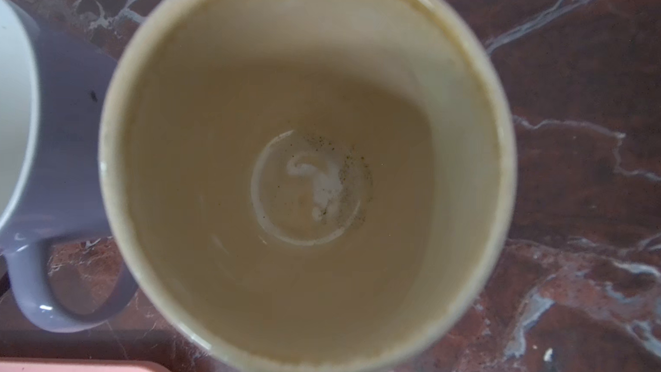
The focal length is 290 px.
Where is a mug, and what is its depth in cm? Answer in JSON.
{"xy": [4, 68], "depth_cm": 12.4}
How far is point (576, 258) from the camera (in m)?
0.124
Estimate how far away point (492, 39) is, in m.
0.135
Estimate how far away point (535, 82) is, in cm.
13.0
